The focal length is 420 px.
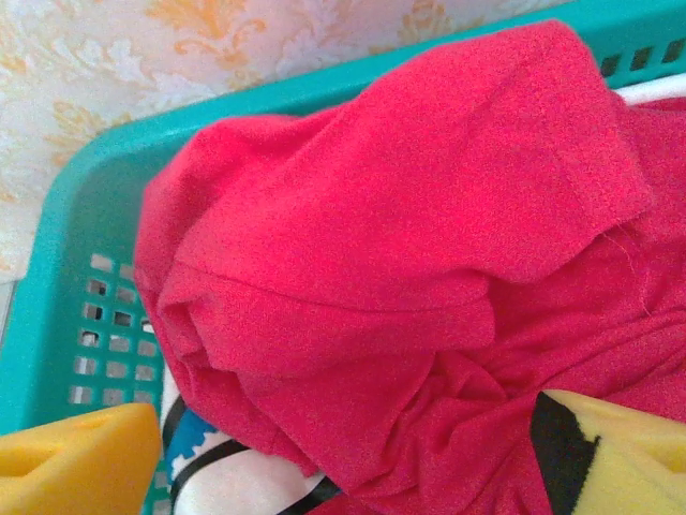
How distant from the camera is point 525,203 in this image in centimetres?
12.5

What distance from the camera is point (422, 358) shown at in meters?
0.141

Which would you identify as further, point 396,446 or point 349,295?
point 396,446

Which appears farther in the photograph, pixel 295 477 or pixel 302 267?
pixel 295 477

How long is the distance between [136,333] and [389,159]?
0.435 feet

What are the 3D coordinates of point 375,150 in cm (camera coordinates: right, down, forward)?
(1.1, -3.0, 11.9)

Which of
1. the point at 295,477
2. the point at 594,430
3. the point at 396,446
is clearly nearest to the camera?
the point at 594,430

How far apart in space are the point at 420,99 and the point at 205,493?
0.154m

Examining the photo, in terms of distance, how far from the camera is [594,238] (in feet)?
0.465

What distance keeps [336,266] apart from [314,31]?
3.46 inches

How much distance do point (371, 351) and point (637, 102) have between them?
13.2 centimetres

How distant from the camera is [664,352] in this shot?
0.445 ft

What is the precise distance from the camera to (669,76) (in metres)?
0.155

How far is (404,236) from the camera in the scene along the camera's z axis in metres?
0.121

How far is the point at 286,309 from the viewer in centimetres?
11.8

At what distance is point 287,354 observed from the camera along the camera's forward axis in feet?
0.391

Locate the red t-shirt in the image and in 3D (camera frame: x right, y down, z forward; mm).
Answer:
[407,236], at (20, -6, 121)

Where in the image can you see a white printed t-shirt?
(230, 483)

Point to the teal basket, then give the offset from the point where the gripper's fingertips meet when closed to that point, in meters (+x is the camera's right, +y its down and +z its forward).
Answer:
[64, 278], offset (-0.105, -0.027, 0.065)

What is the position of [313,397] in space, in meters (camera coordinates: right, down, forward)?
(-0.008, 0.048, 0.145)
